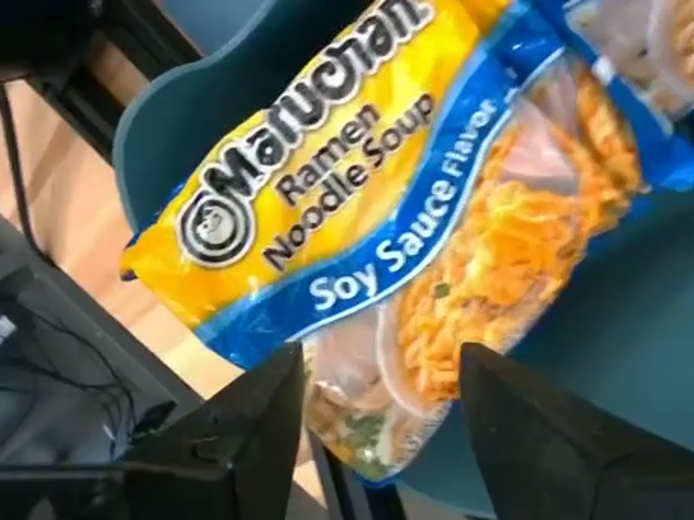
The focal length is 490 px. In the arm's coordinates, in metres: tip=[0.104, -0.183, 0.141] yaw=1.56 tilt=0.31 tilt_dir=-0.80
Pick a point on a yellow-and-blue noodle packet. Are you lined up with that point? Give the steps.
Yellow-and-blue noodle packet: pixel (372, 232)
Where the gripper would land: (404, 266)
Gap right in the picture ≈ -0.010 m
Gap up in the picture ≈ 0.009 m
Picture right, in the arm's axes = (cos(yaw), sin(yaw)) = (cos(1.56), sin(1.56)) = (0.011, 1.000)
Picture up, in the arm's axes = (-sin(yaw), cos(yaw)) = (-1.000, 0.011)
Move = gap right × picture right + gap up × picture up = -0.010 × (0.011, 1.000) + 0.009 × (-1.000, 0.011) = (-0.009, -0.010) m
Goal = tip + move = (0.104, -0.183) + (-0.009, -0.010) = (0.095, -0.193) m
Length of the move = √((-0.009)² + (-0.010)²) = 0.013 m
Lined up (within 0.02 m)? 0.013 < 0.02, so yes
